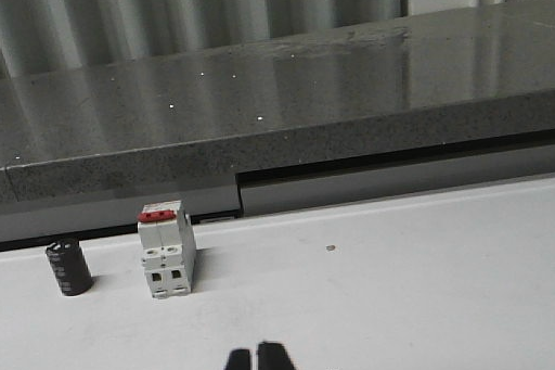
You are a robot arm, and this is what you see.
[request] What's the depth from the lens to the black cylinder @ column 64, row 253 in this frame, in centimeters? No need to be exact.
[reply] Close to 48 centimeters.
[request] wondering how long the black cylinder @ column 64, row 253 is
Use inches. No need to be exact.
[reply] About 2 inches, I think.
